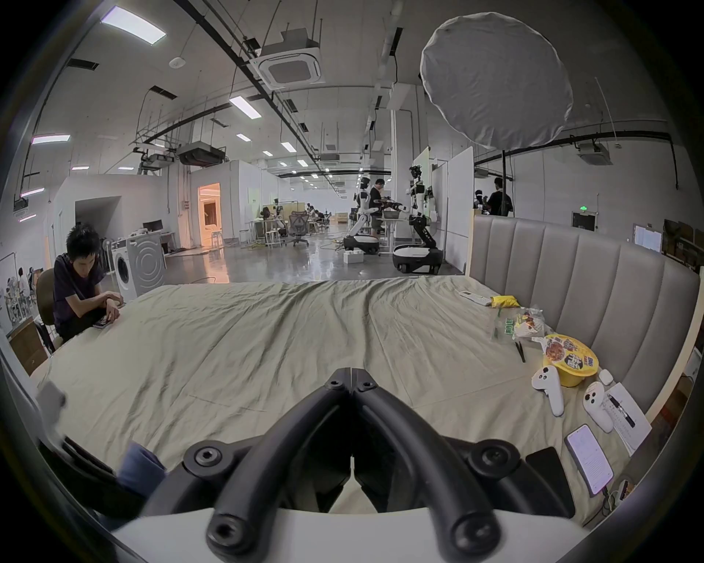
Depth of pixel (271, 131) from the viewer, in centimeters? No need to be exact. Digits only. Answer: 558
Give the depth of pixel (395, 314) relative to the camera. Measure in centimeters. No need to be exact. Digits only. Answer: 69
Check the photo: how much farther is pixel (361, 293) than pixel (502, 343), in centimeters? No need to be exact. Digits only. Answer: 41
If you measured straight from pixel (206, 309) to pixel (361, 293) with a ruler, what would you get, in centimeters? No need to be exact. Digits only. Answer: 66
depth from camera for pixel (223, 371)
Measure in centimeters. No need to be exact. Digits only. Answer: 40
How far is pixel (271, 131) from pixel (223, 371), in centimeters? No need to be exact. Digits only. Answer: 788
Okay, pixel (206, 309) versus pixel (212, 242): which one's closer to the camera? Answer: pixel (206, 309)
Not the pixel distance, the real one: how far is pixel (212, 242) from pixel (502, 343), in centimeters? No need to be exact. Digits only. Answer: 740
